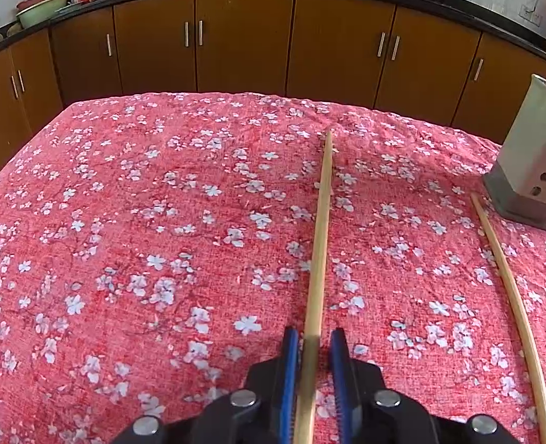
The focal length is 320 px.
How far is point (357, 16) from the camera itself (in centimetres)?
98.1

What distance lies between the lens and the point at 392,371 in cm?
11.4

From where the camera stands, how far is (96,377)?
0.108 metres

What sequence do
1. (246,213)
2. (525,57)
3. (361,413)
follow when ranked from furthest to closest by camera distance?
(525,57) → (246,213) → (361,413)

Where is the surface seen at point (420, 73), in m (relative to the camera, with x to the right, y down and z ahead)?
(0.577, -0.634, 1.097)

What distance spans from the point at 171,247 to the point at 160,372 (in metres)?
0.067

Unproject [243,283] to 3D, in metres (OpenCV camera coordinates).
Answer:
(-0.014, 0.028, 0.146)

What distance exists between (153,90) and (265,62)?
0.507 metres

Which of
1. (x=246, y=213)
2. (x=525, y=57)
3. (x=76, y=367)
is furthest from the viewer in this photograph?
(x=525, y=57)

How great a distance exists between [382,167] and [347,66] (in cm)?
110.6

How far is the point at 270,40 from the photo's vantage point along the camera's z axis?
43.01 inches

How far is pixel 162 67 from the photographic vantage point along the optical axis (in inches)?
46.56

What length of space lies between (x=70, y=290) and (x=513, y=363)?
230 mm

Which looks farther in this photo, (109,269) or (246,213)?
(246,213)

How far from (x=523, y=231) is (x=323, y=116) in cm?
19.7

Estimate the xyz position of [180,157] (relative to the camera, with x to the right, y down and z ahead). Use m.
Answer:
(-0.067, -0.047, 0.220)

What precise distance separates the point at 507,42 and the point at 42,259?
153.9 centimetres

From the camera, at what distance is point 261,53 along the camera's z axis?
1.134 meters

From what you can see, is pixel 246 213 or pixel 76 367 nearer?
pixel 76 367

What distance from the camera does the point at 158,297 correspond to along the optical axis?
13.8 cm

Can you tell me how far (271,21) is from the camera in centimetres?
103.3

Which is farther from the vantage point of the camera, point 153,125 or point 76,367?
point 153,125

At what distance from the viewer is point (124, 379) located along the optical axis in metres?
0.108
